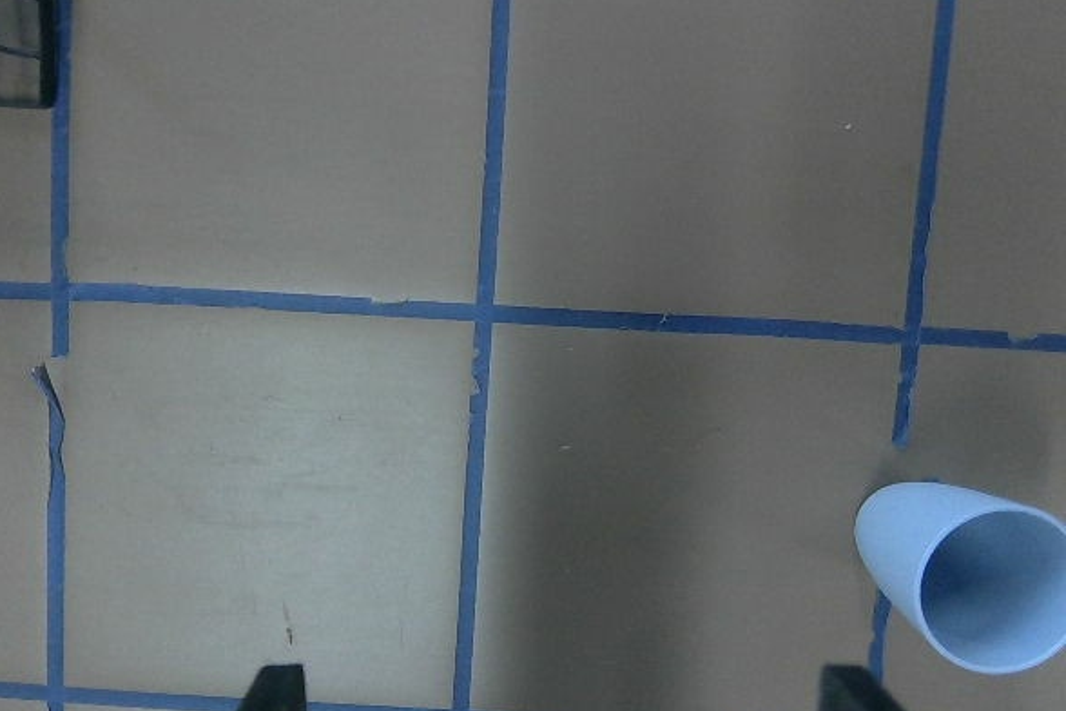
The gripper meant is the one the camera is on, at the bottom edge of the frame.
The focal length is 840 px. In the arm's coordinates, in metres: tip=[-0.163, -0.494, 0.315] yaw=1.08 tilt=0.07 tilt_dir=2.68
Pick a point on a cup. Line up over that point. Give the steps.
Cup: at (967, 561)
Where the gripper would land: (518, 459)
Error right in the picture ~ 0.244 m
Error up in the picture ~ -0.058 m
Picture right, in the arm's axes = (cos(yaw), sin(yaw)) = (cos(1.08), sin(1.08)) = (0.471, 0.882)
Picture up, in the arm's axes = (-sin(yaw), cos(yaw)) = (-0.882, 0.471)
Move = error right * picture right + error up * picture up = 0.244 * (0.471, 0.882) + (-0.058) * (-0.882, 0.471) = (0.166, 0.188) m
New position = tip + move = (-0.163, -0.494) + (0.166, 0.188) = (0.003, -0.306) m
Distance to move = sqrt(0.166**2 + 0.188**2) = 0.251 m
Lined up already (within 0.02 m)? 0.251 >= 0.02, so no
